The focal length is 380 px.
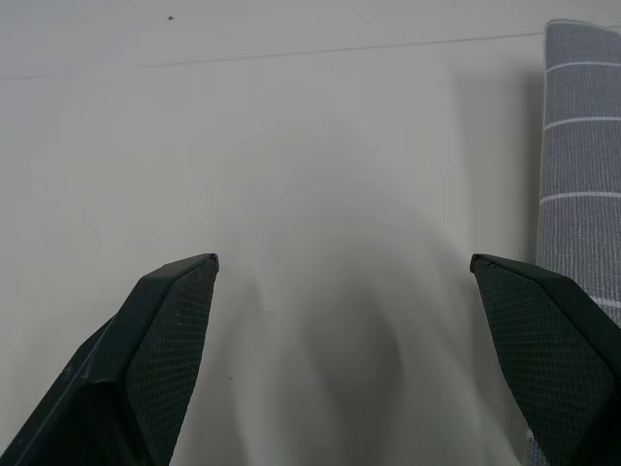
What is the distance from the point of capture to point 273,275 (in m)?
0.131

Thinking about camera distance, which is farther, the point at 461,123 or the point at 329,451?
the point at 461,123

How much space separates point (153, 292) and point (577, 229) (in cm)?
11.3

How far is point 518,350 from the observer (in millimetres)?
79

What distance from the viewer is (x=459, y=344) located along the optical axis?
0.373 ft

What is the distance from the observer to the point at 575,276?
10.2 centimetres

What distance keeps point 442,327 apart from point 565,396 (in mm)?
53

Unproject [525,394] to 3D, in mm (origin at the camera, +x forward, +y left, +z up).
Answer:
(76, -43, -32)

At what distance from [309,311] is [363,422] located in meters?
0.036

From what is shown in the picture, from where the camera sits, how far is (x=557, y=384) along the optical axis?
0.066 m

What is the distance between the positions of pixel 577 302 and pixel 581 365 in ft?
0.040

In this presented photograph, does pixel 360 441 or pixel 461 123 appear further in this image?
pixel 461 123

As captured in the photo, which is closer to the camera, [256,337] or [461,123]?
[256,337]

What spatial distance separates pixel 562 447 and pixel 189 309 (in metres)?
0.073

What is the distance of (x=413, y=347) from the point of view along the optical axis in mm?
114

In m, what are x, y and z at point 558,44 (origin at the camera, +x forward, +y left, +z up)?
(0.168, -0.110, 0.085)

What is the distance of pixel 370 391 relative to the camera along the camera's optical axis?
0.352ft

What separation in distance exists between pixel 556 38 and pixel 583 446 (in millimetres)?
178

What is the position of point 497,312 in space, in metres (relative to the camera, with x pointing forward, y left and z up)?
(0.090, -0.044, -0.018)

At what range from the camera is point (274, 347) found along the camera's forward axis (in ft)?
0.384

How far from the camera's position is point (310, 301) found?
125 millimetres
